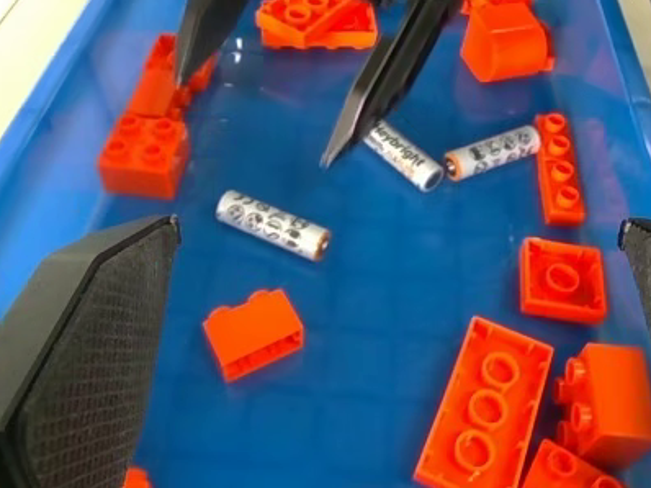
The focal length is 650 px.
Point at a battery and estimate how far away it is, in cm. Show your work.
Location: (246, 212)
Opposite edges: (220, 202), (327, 248)
Apparent size = √((327 − 220)² + (248 − 202)²) = 116 px
True size ≈ 4.6 cm
Depth = focal length × true size / apparent size = 650 × 4.6 / 116 = 25.8 cm
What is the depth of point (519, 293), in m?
0.247
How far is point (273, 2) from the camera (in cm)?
32.0
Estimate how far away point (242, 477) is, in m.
0.199
